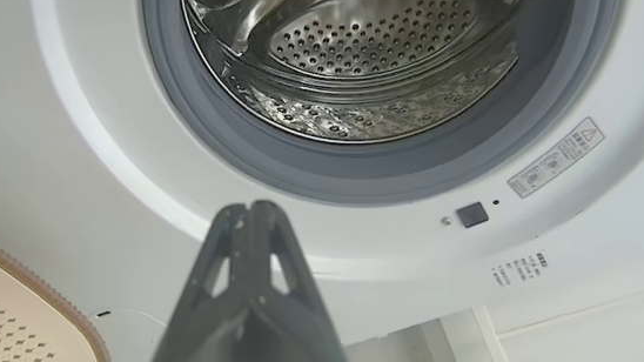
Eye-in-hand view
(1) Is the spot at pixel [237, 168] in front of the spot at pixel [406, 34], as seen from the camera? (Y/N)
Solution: Y
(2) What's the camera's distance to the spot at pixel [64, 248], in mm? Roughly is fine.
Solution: 555 mm
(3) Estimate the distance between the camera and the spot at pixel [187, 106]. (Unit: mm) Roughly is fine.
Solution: 477 mm
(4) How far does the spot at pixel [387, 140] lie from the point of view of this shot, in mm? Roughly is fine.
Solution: 549 mm
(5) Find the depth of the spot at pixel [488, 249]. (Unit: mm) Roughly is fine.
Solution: 547 mm
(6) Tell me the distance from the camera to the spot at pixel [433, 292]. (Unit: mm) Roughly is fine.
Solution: 570 mm
